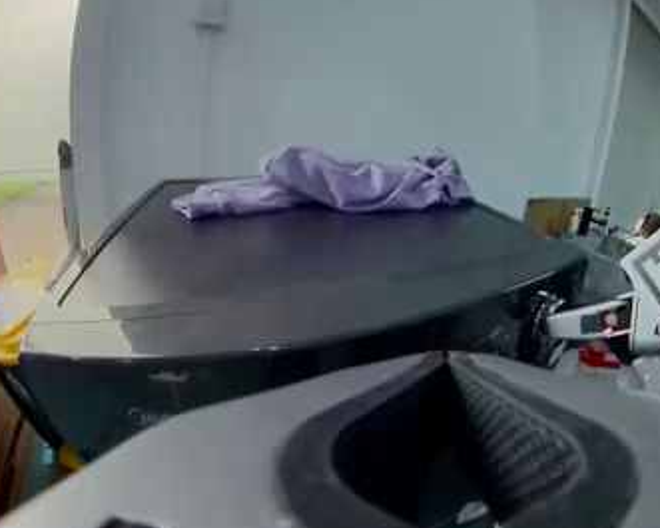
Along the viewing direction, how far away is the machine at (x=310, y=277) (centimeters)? 28.8
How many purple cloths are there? There is one purple cloth.
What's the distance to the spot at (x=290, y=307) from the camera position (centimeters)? 24.8
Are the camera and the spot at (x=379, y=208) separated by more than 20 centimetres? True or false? True
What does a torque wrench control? How tightly a bolt is turned.
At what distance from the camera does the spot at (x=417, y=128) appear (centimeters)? 89.7
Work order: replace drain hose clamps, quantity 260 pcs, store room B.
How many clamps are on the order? 260 pcs
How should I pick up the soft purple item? Pinch a raised fold and lift.
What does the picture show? A crumpled purple cloth lies on top of a dark, glossy appliance against a pale wall, with part of a gripper in front.
